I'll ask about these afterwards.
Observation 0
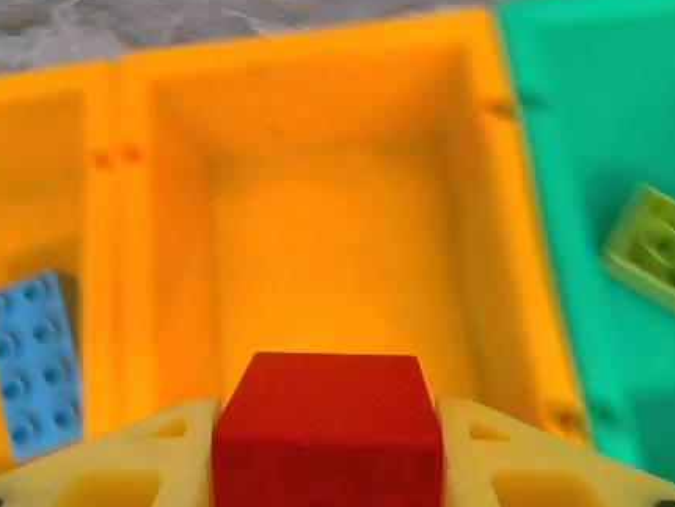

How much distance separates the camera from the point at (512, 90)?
~0.181 m.

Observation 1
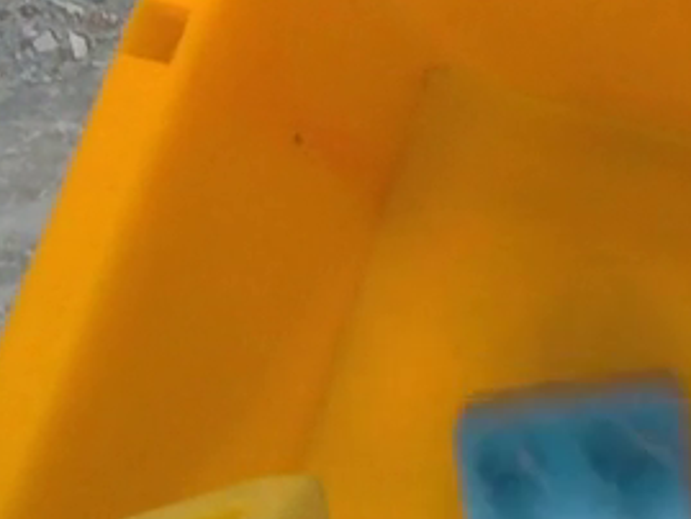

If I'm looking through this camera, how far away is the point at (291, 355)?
~0.159 m.

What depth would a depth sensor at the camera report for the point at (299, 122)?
~0.137 m.

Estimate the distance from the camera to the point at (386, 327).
~0.181 m.

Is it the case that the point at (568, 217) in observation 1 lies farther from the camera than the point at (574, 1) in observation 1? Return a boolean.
True

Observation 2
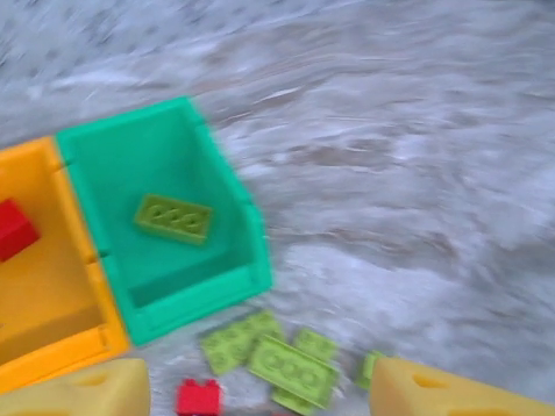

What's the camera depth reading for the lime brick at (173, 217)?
~0.413 m.

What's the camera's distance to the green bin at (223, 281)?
~0.356 m.

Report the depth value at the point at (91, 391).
~0.072 m.

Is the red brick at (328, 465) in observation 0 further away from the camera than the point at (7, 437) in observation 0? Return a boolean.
False

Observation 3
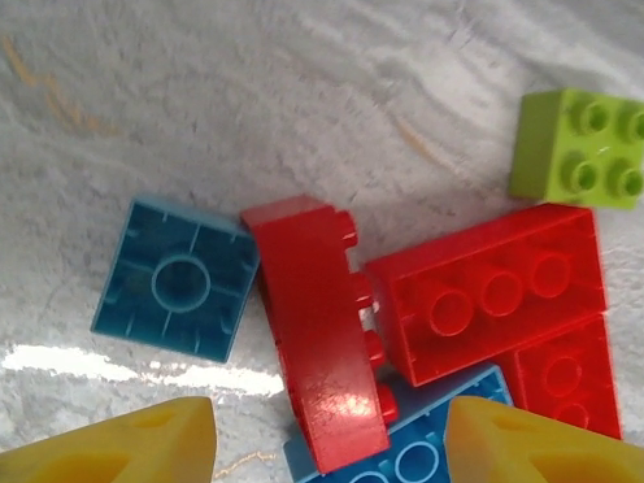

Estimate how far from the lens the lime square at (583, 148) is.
~0.143 m.

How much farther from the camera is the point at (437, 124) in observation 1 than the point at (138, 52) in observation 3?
0.053 m.

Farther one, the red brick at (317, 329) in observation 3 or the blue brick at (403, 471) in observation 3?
The blue brick.

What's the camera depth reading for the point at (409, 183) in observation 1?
~0.181 m.

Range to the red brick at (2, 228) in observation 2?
~0.364 m.

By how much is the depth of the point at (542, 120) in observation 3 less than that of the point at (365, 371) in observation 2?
0.225 m.

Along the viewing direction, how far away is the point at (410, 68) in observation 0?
~0.199 m.

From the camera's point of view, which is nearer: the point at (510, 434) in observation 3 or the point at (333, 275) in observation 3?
The point at (510, 434) in observation 3.

